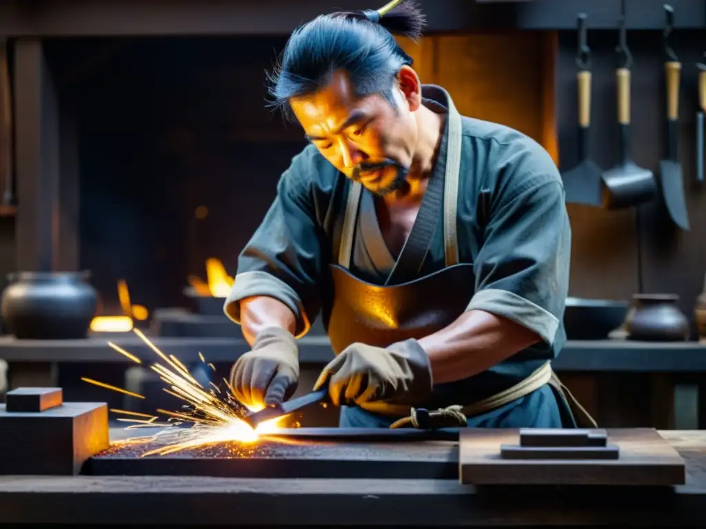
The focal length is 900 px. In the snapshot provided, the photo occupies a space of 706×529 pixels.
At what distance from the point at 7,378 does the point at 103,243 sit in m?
2.74

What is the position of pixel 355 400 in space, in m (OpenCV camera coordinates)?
(0.01, 0.31, 2.03)

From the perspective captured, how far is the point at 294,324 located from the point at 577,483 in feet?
3.31

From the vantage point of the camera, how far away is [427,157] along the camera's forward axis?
2412 mm

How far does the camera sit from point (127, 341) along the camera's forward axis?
14.5 feet

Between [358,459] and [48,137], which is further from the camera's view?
[48,137]

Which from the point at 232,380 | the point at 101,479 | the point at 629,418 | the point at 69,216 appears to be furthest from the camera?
the point at 69,216

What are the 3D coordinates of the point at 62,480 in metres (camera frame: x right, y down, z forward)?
(-0.58, 0.43, 1.79)

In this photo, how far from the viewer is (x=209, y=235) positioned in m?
7.45

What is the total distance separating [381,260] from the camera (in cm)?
242

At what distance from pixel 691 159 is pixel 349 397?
3131mm

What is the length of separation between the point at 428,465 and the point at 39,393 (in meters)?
0.83

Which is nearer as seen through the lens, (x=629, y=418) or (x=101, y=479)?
(x=101, y=479)

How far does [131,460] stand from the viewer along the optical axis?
1866 millimetres

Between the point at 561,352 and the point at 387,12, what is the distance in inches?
85.7

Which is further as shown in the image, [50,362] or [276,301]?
[50,362]

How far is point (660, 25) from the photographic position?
4.42 metres

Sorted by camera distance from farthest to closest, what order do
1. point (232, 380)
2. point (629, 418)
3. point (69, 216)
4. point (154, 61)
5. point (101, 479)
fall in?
1. point (154, 61)
2. point (69, 216)
3. point (629, 418)
4. point (232, 380)
5. point (101, 479)

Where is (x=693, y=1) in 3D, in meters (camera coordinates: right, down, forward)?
(1.66, -1.29, 4.40)

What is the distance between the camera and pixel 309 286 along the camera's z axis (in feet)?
8.13

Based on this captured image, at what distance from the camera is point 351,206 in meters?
2.46

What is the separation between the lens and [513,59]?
5.02 metres

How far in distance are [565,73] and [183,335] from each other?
2311 millimetres
